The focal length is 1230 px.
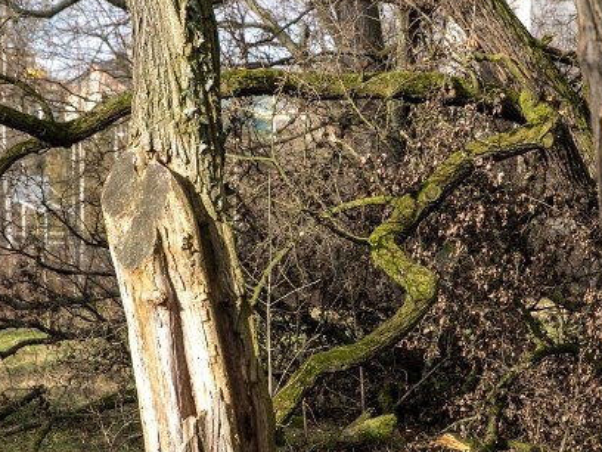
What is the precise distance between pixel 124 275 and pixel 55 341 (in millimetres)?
6816

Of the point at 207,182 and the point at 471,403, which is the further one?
the point at 471,403

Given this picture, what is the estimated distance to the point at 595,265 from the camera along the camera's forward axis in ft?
29.3

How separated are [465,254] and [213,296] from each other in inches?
197

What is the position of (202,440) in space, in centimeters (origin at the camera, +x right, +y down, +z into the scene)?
(-32, 70, 406)

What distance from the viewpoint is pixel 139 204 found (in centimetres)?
412

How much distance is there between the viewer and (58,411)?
32.8 feet

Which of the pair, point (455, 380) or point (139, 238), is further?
point (455, 380)

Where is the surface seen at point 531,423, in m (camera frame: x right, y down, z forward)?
(1.72, 1.46, 9.11)

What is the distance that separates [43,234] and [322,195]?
140 inches

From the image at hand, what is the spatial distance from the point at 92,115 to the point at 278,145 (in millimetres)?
1363

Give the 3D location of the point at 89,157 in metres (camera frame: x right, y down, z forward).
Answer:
(-1.83, -0.60, 10.74)

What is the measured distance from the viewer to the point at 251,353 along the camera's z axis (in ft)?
13.8

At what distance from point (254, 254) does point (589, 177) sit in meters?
2.50

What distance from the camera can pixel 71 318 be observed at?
11.1 meters

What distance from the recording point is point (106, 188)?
4238 millimetres

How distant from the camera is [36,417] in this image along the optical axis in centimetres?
1075

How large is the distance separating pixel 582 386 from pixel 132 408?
3488mm

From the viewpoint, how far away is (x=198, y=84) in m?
4.25

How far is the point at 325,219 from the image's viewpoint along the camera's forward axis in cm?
856

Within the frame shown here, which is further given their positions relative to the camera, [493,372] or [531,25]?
[531,25]

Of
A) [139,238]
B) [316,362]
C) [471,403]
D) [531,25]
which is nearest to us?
[139,238]

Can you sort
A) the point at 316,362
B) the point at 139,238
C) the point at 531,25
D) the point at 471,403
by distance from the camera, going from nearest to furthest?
1. the point at 139,238
2. the point at 316,362
3. the point at 471,403
4. the point at 531,25
